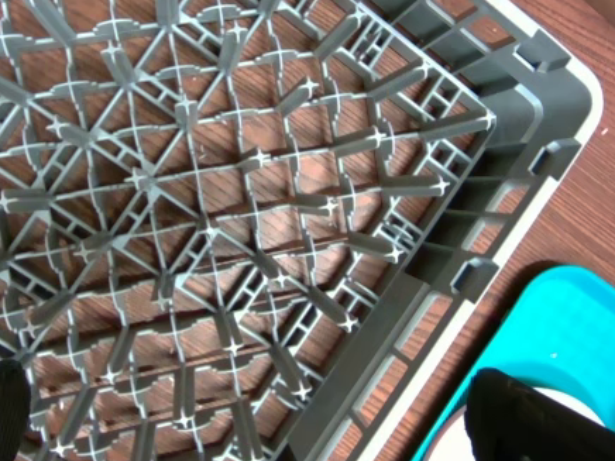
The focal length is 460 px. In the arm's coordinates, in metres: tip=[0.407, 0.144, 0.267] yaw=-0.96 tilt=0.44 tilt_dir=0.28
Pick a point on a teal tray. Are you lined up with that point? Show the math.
Teal tray: at (579, 343)
Where the gripper would land: (196, 253)
Gap right in the picture ≈ 0.348 m
Gap up in the picture ≈ -0.086 m
Picture right, in the arm's axes = (cos(yaw), sin(yaw)) = (cos(-0.96), sin(-0.96)) = (0.574, -0.819)
Picture up, in the arm's axes = (-sin(yaw), cos(yaw)) = (0.819, 0.574)
Move = gap right × picture right + gap up × picture up = 0.348 × (0.574, -0.819) + (-0.086) × (0.819, 0.574) = (0.129, -0.334) m
Goal = tip + move = (0.407, 0.144) + (0.129, -0.334) = (0.536, -0.190) m
Distance to move = √(0.129² + (-0.334)²) = 0.358 m
Lined up (within 0.02 m)? 0.358 ≥ 0.02, so no
